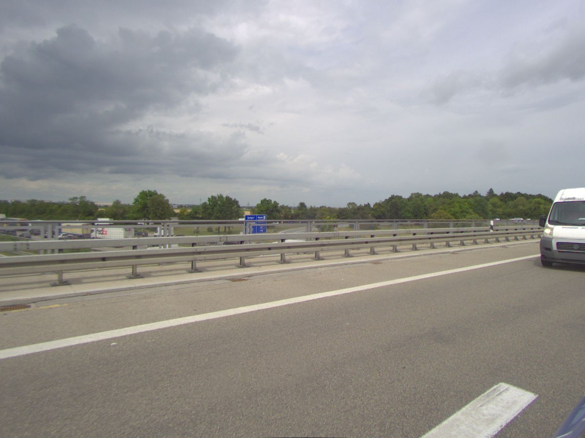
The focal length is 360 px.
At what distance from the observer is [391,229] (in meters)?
15.1

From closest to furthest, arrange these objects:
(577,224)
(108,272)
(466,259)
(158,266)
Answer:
(108,272), (158,266), (577,224), (466,259)

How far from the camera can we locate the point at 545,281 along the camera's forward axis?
26.4ft

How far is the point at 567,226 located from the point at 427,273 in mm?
4820

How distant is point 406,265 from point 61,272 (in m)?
8.74

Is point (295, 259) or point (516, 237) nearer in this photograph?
point (295, 259)

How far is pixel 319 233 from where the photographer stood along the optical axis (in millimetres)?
11169

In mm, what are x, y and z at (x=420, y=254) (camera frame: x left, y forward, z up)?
(-4762, 13309, -1263)

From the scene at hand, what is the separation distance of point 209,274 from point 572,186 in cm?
1151

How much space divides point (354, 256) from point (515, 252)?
7474 mm

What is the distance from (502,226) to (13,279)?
20.9m

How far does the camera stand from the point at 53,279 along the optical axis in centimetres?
751

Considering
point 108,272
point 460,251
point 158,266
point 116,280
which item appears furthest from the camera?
point 460,251

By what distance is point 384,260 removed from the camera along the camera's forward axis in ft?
38.9

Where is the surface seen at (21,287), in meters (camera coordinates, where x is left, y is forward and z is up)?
(4.88, 6.75, -1.19)

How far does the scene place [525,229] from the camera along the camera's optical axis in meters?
20.8

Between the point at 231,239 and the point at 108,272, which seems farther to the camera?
the point at 231,239

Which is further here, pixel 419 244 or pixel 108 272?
pixel 419 244

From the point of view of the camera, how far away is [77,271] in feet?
27.0

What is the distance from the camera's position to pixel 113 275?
8000 millimetres

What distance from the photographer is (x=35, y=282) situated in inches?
282

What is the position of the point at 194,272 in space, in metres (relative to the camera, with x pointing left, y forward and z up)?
(2.26, 8.53, -1.21)

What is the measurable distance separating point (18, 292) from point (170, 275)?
2.65 metres
